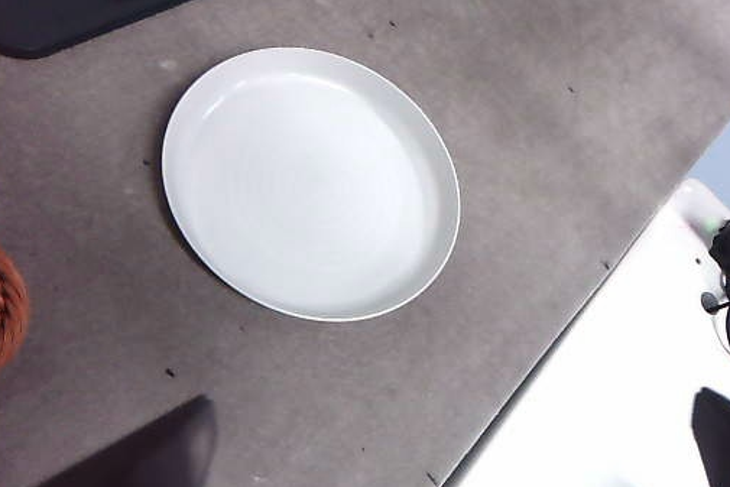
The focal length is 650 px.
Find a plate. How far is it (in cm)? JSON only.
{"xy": [311, 182], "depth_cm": 42.0}
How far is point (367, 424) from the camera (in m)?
0.385
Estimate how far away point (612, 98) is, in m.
0.596
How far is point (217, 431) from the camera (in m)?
0.347
